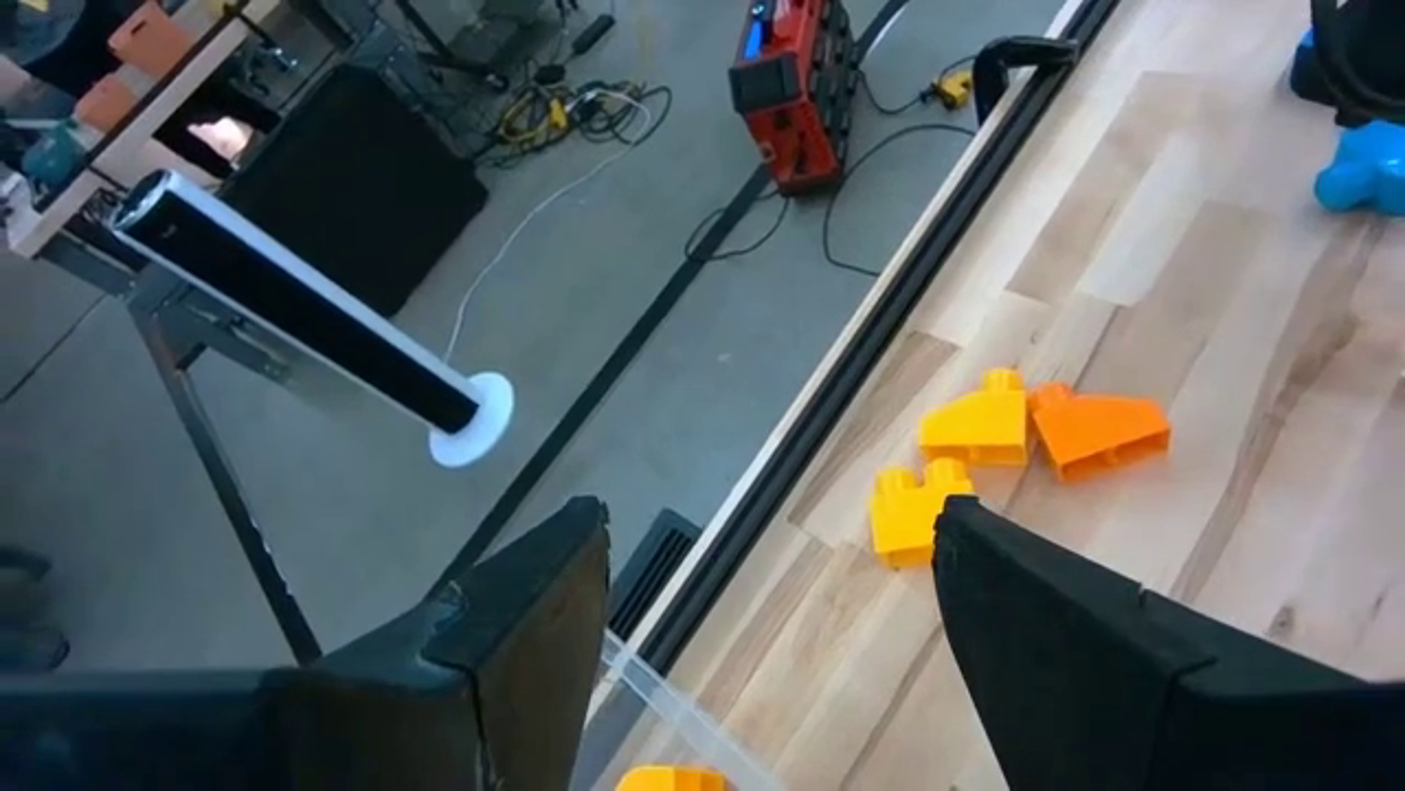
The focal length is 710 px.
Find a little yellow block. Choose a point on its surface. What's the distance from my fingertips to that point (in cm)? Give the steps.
Where the fingertips would meet: pixel (774, 526), depth ≈ 11.0 cm
Little yellow block: pixel (973, 429), depth ≈ 44.3 cm
Forward = object depth - fingertip depth = 44.3 - 11.0 = 33.3 cm
Right of the fingertips ≈ 15.5 cm
Down from the fingertips ≈ -0.2 cm
Total distance = √(forward² + right² + down²) = √(33.3² + 15.5² + (-0.2)²) = 36.7 cm
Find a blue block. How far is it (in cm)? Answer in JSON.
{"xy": [1364, 176], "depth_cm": 41.5}
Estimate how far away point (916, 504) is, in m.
0.438
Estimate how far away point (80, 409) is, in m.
3.344
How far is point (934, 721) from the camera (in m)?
0.404
